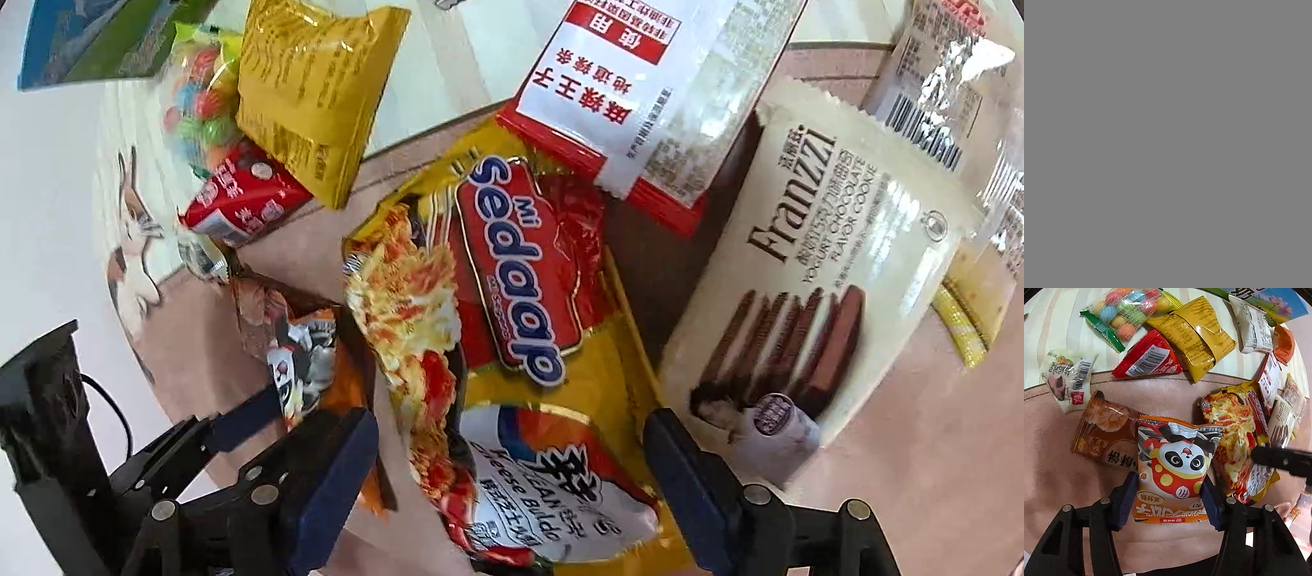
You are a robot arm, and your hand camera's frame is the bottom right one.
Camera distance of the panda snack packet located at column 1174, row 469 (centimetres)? It's about 9.6 centimetres away.
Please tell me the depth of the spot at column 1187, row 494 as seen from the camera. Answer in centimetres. Roughly 9.9 centimetres.
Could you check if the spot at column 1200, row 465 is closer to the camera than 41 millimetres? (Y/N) N
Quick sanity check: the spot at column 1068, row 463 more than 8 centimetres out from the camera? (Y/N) Y
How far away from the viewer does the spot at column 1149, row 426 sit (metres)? About 0.096 metres from the camera.
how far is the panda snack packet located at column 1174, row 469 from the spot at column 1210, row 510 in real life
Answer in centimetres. I get 3.9 centimetres.
